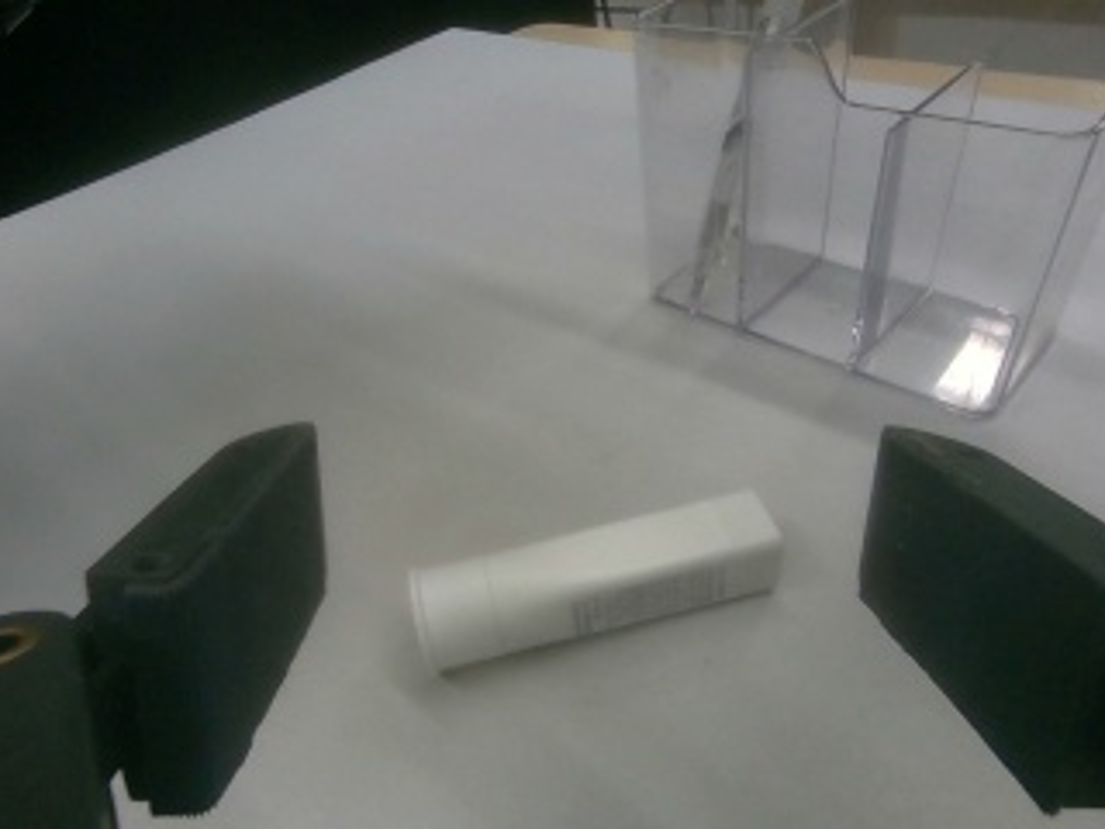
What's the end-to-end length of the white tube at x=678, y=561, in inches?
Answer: 3.4 inches
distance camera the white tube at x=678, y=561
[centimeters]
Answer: 17.6 centimeters
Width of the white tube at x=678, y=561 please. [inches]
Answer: 0.9 inches
